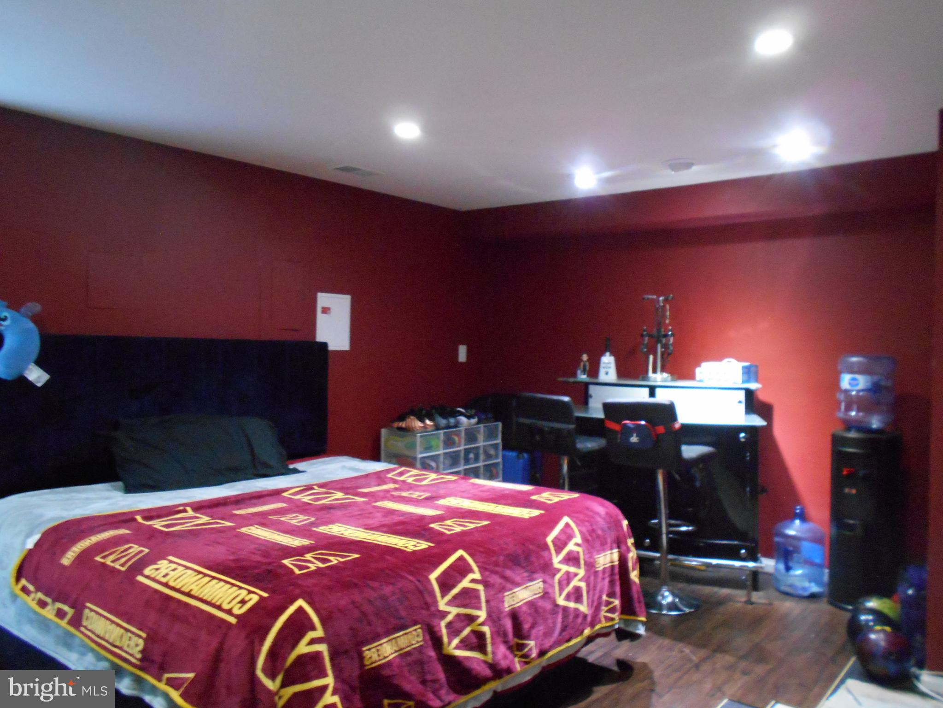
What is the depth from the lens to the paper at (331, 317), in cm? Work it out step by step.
Opposite edges: (333, 293), (332, 350)
Actual span across the line of sight: about 36.8 cm
Span in pixels = sqrt((333 - 332)^2 + (350 - 293)^2) = 57 px
Focal length: about 710 px
Depth = focal length * actual span / span in pixels = 710 * 36.8 / 57 = 458.4 cm
